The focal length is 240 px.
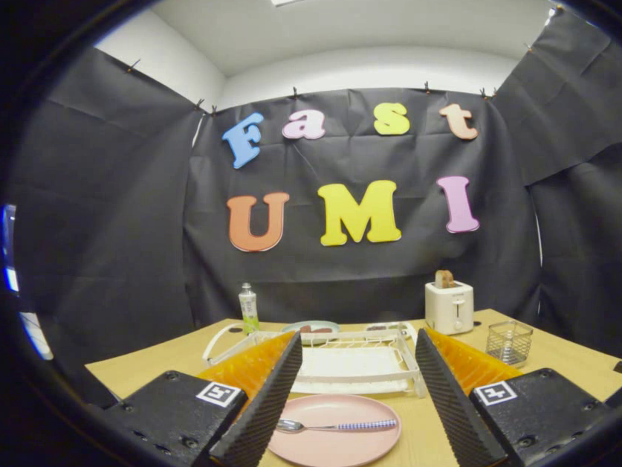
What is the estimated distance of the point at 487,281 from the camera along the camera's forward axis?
2.785 feet

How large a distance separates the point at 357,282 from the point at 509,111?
1.37m

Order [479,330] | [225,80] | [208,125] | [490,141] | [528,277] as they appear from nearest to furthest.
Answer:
1. [479,330]
2. [528,277]
3. [490,141]
4. [208,125]
5. [225,80]

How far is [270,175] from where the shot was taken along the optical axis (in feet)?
3.70

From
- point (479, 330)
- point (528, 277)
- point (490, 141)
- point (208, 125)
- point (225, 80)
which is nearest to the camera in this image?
point (479, 330)

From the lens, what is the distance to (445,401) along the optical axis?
0.211 feet

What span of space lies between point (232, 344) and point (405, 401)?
55.5 cm

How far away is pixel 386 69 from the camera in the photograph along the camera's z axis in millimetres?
1234

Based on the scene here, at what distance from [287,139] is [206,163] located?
1.522ft

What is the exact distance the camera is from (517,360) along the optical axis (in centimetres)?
25.3

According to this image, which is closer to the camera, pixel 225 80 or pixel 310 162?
pixel 310 162

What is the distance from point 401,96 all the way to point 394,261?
1063mm

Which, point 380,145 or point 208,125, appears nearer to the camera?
point 380,145

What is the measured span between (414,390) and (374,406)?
0.10 m

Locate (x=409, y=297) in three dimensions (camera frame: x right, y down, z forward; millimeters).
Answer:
(406, 315, 919)

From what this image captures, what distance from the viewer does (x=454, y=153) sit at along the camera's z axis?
3.209 ft

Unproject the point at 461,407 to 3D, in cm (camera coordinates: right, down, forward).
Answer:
(4.9, 7.4, 4.9)

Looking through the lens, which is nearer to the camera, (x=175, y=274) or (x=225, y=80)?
(x=175, y=274)

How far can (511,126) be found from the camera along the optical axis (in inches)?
32.56

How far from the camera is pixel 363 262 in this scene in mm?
993

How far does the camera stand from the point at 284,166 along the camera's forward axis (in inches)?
44.21

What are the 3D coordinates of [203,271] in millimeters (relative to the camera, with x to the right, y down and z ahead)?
(-543, 207, 1087)

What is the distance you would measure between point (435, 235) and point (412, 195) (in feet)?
0.75
